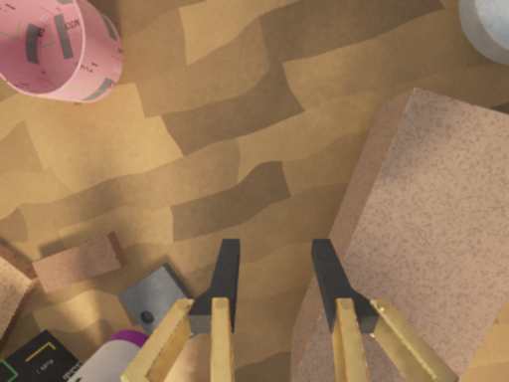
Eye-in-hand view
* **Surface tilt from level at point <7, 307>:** 0°
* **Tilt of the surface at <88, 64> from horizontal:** 88°
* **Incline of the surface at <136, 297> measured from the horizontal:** 0°
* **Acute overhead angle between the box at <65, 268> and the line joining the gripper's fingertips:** 21°
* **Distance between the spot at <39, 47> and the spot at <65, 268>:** 198 mm
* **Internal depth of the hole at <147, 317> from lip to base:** 6 mm
